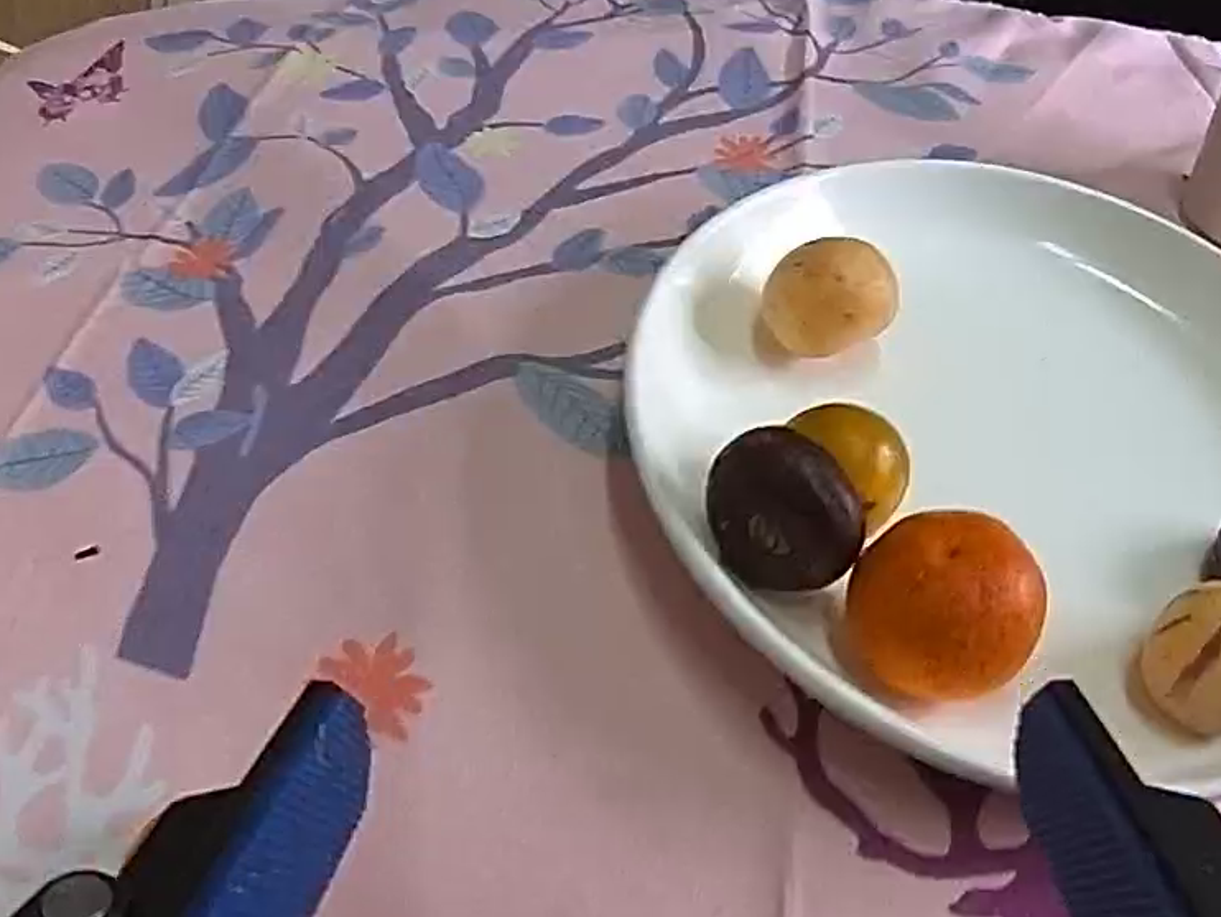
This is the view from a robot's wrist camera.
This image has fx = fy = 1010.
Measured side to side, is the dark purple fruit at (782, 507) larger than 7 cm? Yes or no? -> no
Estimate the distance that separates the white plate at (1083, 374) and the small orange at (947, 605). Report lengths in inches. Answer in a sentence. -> The straight-line distance between the white plate at (1083, 374) and the small orange at (947, 605) is 6.1 in.
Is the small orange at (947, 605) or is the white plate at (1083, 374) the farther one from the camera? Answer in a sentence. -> In this photo, of the small orange at (947, 605) and the white plate at (1083, 374), the more distant one is the white plate.
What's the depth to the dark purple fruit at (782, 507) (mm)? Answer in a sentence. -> In camera coordinates, the dark purple fruit at (782, 507) has a depth of 235 mm.
